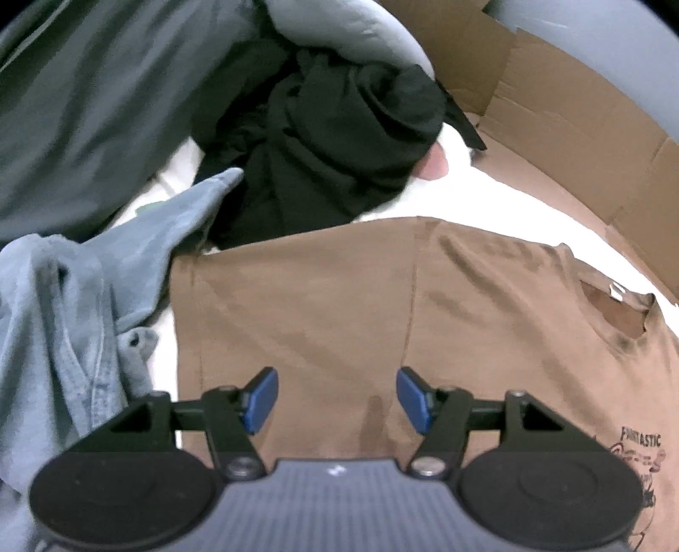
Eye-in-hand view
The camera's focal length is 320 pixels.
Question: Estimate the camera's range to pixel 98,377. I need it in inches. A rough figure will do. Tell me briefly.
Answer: Looks like 6 inches.

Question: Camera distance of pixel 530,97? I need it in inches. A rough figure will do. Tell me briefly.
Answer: Maybe 14 inches.

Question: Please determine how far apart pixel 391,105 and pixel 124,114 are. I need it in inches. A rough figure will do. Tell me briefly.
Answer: It's about 10 inches.

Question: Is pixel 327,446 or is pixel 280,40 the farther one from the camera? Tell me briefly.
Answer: pixel 280,40

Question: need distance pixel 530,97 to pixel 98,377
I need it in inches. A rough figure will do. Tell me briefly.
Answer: Estimated: 26 inches.

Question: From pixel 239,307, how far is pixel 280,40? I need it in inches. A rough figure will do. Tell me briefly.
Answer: Looks like 12 inches.

